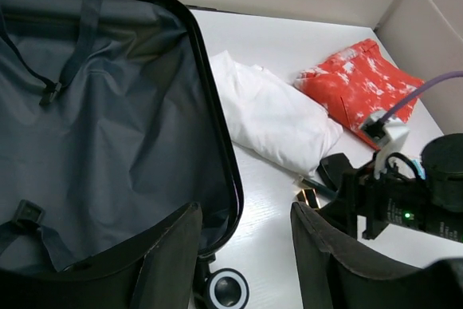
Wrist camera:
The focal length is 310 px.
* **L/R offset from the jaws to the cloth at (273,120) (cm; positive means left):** -3.6
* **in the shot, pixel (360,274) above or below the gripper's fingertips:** below
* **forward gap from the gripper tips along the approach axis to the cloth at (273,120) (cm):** 34.3
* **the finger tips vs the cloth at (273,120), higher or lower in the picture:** lower
